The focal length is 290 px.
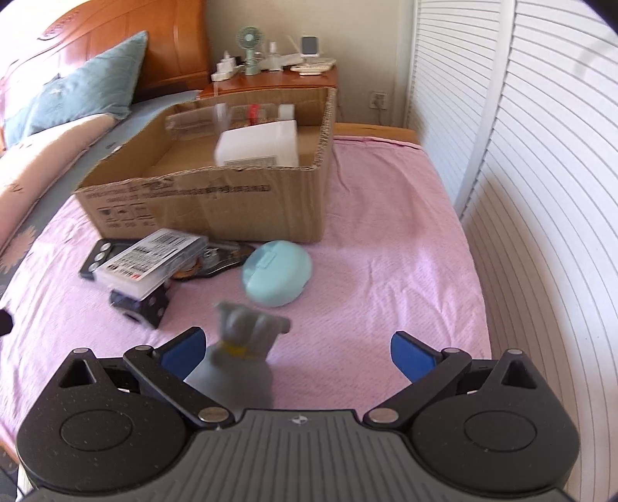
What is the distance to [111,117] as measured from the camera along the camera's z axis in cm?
76.1

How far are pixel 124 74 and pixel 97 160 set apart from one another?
0.460m

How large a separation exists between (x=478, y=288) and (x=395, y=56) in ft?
3.997

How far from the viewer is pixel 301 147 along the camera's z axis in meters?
0.348

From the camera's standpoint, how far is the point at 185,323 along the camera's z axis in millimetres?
210

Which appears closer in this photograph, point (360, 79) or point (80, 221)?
point (80, 221)

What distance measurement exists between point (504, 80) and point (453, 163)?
37.2 cm

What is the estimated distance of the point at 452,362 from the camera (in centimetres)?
7.8

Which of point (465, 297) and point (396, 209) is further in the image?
point (396, 209)

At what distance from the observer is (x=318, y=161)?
19.9 centimetres

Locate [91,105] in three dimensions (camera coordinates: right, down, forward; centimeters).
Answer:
(-77.4, -59.1, 73.0)

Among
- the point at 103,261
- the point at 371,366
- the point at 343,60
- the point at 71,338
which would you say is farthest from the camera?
the point at 343,60

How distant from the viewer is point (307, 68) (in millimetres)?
862

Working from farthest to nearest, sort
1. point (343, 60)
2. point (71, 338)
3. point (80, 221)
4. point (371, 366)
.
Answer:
point (343, 60) > point (80, 221) > point (71, 338) > point (371, 366)

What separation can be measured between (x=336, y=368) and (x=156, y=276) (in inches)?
5.41

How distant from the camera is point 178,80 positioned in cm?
91.3

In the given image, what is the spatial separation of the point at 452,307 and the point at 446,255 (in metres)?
0.054

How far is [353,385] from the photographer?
172mm

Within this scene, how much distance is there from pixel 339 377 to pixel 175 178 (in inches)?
7.45

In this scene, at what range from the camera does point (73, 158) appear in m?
0.641

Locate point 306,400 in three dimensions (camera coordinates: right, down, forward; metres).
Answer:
(0.003, 0.086, 0.168)

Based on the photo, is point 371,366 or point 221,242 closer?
point 371,366

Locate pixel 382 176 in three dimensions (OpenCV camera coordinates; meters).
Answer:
(0.096, -0.104, 0.319)
